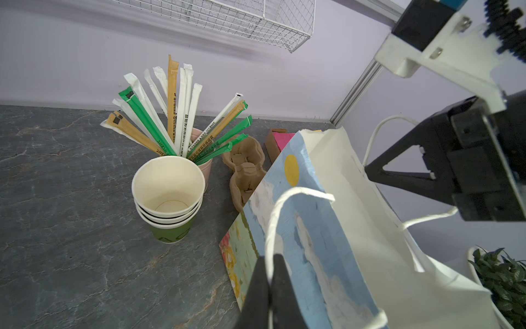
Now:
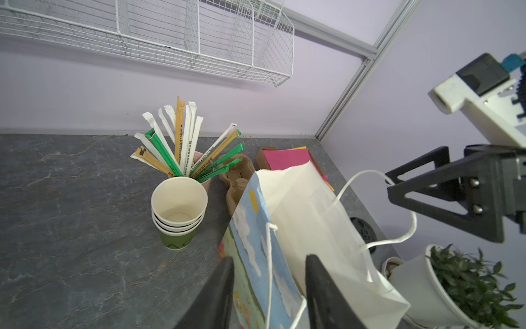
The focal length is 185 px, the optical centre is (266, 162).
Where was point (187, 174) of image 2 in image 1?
[184, 155]
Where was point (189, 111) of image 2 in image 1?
[184, 76]
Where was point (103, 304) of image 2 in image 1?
[78, 307]
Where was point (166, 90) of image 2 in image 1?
[162, 58]
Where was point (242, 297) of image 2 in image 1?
hidden
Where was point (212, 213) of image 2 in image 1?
[214, 202]
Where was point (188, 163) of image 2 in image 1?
[184, 142]
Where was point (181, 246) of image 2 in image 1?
[175, 239]
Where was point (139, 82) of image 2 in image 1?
[129, 47]
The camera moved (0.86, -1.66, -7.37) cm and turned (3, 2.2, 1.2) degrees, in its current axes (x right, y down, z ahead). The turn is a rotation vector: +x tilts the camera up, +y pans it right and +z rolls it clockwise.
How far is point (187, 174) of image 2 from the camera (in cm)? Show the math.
In image 1: (184, 155)
Lens distortion: small
With the camera's turn undone = (184, 155) rotated by (-3, -2.2, -1.2) degrees = (175, 166)
Disparity in x = 175 − 187 = -12 px
Pixels from centre = 175 − 266 = -91 px
Depth = (focal length × move right − pixels from centre × move ahead) ÷ disparity = (185 × 0.86 − (-91) × (-7.37)) ÷ (-12) = (159.1 − 670.67) ÷ (-12) = -511.57 ÷ (-12) = 42.6 cm
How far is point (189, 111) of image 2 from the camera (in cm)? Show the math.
In image 1: (184, 76)
Lens distortion: small, but non-square pixels can throw off triangulation
Depth ≈ 38.3 cm
